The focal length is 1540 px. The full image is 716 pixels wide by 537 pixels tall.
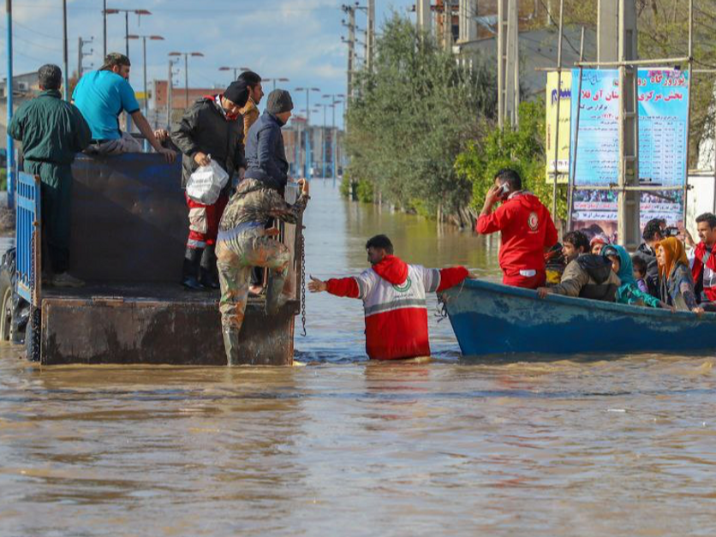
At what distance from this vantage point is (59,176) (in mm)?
11969

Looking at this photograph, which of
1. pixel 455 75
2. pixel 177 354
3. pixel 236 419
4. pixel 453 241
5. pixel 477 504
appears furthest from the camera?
pixel 455 75

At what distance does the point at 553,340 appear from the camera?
12.9 m

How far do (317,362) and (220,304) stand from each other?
1867 millimetres

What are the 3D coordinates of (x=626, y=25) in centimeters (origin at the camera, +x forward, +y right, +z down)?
(1880, 325, -295)

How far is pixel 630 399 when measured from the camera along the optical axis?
10464mm

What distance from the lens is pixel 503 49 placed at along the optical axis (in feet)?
122

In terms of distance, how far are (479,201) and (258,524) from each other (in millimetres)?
30311

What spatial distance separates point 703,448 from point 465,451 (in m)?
1.33

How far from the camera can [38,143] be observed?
11.9 m

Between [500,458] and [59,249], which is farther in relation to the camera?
[59,249]

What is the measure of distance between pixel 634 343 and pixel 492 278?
1122cm

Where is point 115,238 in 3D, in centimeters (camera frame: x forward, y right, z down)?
(1295, -205, -25)

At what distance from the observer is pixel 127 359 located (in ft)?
37.4

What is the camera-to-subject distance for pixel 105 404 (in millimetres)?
9599

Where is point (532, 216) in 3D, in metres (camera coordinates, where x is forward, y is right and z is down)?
(12.77, 1.44, -0.43)

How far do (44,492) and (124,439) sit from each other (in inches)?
55.2

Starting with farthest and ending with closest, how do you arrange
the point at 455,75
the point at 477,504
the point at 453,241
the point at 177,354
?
the point at 455,75 > the point at 453,241 > the point at 177,354 > the point at 477,504

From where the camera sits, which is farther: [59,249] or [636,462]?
[59,249]

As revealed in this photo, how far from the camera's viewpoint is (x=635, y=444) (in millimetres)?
8587

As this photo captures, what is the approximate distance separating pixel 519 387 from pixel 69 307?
3323mm

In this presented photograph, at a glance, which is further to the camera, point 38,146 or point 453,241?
point 453,241

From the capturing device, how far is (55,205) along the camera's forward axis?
474 inches
